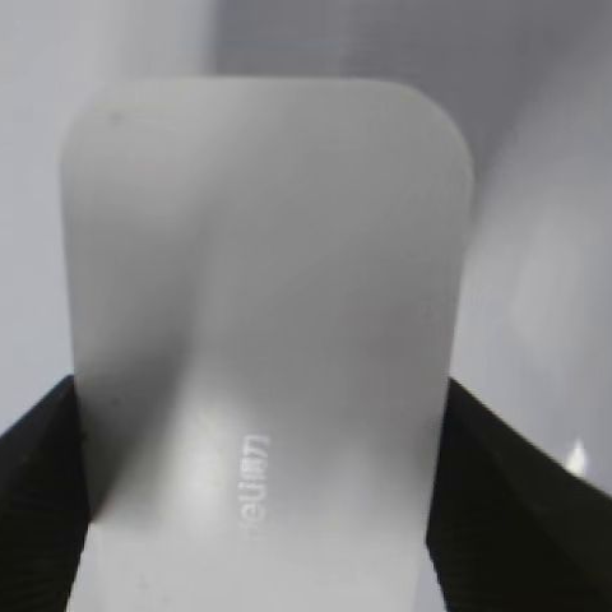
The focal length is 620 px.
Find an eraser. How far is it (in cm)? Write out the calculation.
Pixel: (264, 282)
Edge pixels: (73, 344), (450, 344)
Span in the image = 450 - 73 = 377 px
True span ≈ 5.7 cm
Depth = focal length · true span / span in the image = 620 · 5.7 / 377 = 9.4 cm
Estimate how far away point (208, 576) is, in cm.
10.7
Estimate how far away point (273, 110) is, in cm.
8.3
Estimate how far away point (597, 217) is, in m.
0.15
